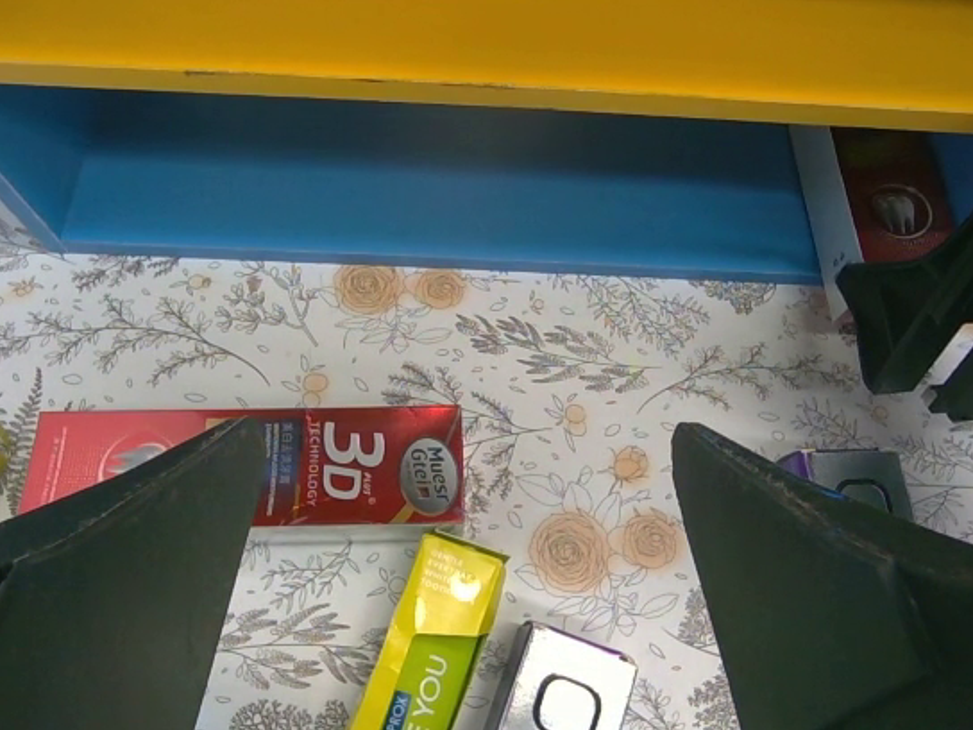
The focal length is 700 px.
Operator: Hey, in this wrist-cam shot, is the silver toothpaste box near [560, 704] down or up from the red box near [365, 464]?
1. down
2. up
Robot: 1
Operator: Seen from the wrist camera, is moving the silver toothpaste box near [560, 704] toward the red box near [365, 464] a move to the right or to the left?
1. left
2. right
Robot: 1
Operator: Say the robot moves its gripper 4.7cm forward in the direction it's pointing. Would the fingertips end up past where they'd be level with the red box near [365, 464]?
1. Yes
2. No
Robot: 2
